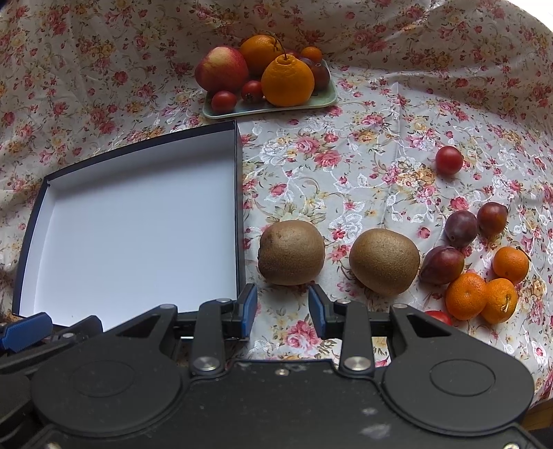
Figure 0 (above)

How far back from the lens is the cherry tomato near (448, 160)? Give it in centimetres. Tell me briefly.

It's roughly 23 centimeters from the lens.

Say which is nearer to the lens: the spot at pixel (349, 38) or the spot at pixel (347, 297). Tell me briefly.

Closer: the spot at pixel (347, 297)

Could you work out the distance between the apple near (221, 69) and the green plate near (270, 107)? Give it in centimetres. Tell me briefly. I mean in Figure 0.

That's roughly 8 centimeters.

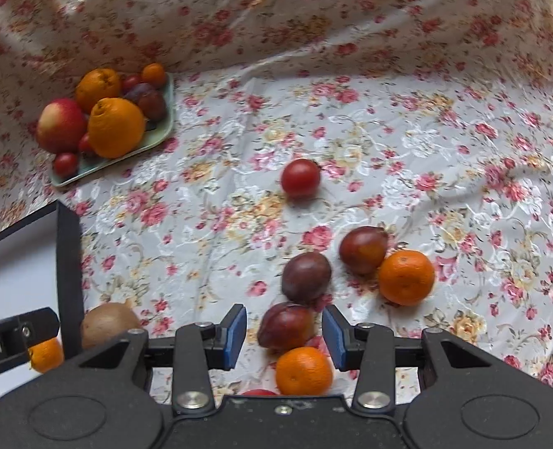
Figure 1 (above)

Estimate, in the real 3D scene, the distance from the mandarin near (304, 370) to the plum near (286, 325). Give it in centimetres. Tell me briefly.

About 3 centimeters.

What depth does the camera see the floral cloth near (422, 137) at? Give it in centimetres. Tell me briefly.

It's 28 centimeters away.

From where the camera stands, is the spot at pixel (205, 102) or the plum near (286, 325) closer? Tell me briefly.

Pretty sure it's the plum near (286, 325).

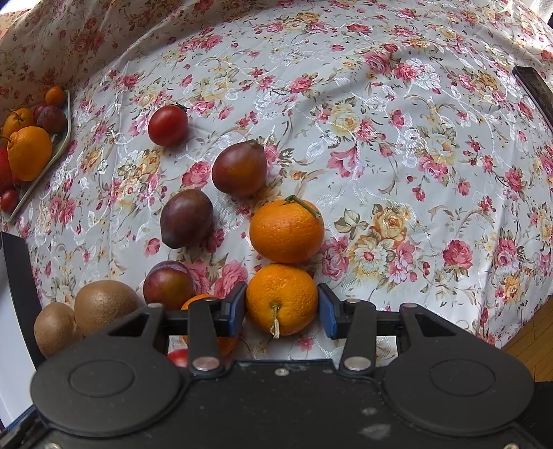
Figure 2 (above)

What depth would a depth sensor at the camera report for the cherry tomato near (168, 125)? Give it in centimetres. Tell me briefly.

The cherry tomato near (168, 125) sits about 17 centimeters away.

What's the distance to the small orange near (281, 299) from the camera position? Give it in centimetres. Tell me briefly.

12 centimeters, roughly.

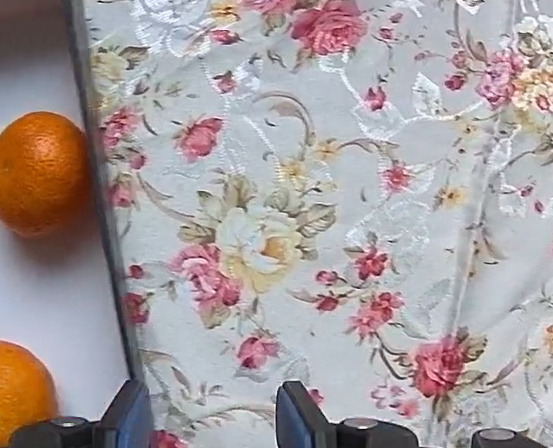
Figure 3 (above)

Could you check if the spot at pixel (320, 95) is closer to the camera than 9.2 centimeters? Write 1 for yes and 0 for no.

0

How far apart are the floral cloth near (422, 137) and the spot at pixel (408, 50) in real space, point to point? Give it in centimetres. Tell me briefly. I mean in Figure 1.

It comes to 14 centimeters.

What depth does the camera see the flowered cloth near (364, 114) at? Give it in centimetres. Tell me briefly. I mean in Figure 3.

Around 22 centimeters.

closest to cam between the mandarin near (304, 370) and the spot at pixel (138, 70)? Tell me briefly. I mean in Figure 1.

The mandarin near (304, 370) is closer to the camera.

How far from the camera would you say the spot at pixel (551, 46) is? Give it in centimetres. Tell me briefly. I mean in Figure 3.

Maybe 23 centimeters.

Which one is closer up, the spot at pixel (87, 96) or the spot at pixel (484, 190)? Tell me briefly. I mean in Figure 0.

The spot at pixel (484, 190), it seems.

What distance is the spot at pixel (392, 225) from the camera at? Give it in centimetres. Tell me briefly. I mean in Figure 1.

Looks like 24 centimeters.

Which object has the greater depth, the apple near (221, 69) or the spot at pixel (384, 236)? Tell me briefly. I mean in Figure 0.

I'd go with the apple near (221, 69).

